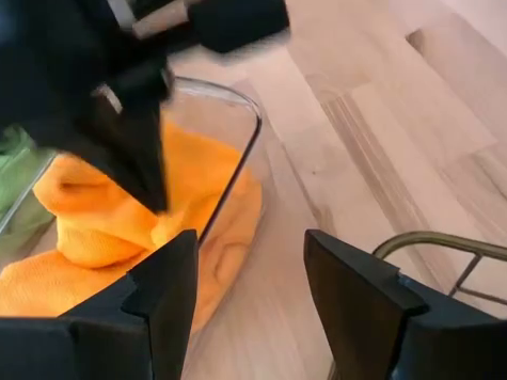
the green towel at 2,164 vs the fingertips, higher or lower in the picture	Higher
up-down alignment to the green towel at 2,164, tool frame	Down 4 cm
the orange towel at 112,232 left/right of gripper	Left
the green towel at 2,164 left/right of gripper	Left
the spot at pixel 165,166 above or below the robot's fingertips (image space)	Above
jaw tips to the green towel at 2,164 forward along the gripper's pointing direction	23 cm
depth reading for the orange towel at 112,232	25 cm
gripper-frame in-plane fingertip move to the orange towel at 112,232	Left 9 cm and down 6 cm
